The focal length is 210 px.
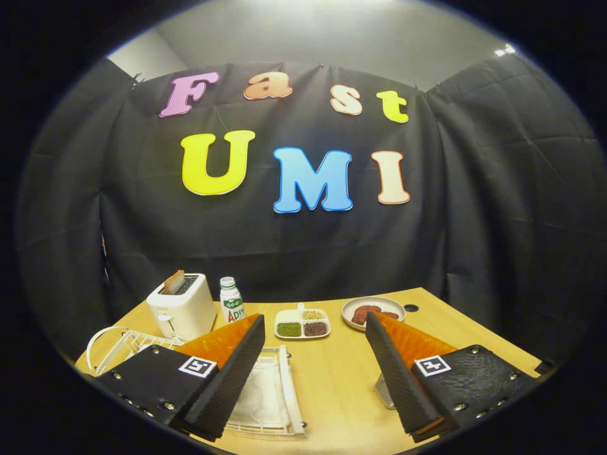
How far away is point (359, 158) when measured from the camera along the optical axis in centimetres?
87.0

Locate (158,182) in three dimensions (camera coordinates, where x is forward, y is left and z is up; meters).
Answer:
(0.688, 0.606, 0.220)

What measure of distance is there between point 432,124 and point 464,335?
3.977 feet

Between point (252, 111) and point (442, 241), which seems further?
point (442, 241)

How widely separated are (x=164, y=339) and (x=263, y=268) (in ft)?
1.710

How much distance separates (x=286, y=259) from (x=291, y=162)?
456 millimetres

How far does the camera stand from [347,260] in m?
0.877

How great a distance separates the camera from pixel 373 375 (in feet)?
0.988

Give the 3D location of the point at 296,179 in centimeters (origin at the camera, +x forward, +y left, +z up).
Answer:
(81.9, 3.1, 22.5)

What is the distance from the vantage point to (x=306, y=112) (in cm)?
81.4

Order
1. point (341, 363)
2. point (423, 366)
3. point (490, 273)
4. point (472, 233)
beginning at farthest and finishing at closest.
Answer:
point (472, 233) > point (490, 273) > point (341, 363) > point (423, 366)

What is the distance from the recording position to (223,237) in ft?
2.526

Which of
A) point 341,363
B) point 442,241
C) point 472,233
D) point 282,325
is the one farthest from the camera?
point 442,241

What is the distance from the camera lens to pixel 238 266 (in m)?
0.786

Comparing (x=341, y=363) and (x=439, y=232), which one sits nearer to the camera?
(x=341, y=363)

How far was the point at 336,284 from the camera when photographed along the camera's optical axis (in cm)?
87.2

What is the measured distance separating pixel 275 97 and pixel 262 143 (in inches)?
11.96

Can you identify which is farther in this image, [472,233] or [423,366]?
[472,233]

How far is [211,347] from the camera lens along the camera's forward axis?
8.7 centimetres

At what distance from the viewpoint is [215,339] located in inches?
3.82

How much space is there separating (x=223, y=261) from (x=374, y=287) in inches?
26.85

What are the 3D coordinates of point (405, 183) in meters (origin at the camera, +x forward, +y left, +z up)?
(0.898, -0.490, 0.250)

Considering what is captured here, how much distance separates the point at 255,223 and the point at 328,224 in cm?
29.8
